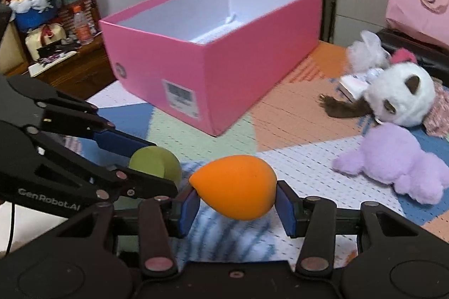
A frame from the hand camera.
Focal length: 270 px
Of the two objects the pink box at pixel (200, 50) and the orange soft ball, which is shorter lengthwise in real life?
Answer:
The orange soft ball
The black suitcase at pixel (437, 60) is where the orange soft ball has to end up. Which way does it move, left or right?
Answer:
Right
Measured from the camera's view, what's the offset of the pink box at pixel (200, 50) from the orange soft ball at pixel (238, 186) in left/right, up/down and forward/back? Round it.
Answer:
Left by 3 centimeters, up by 9 centimeters, forward by 8 centimeters
To be placed on the orange soft ball, does the black suitcase at pixel (437, 60) have to go down or up in the frame?
Answer:
Down
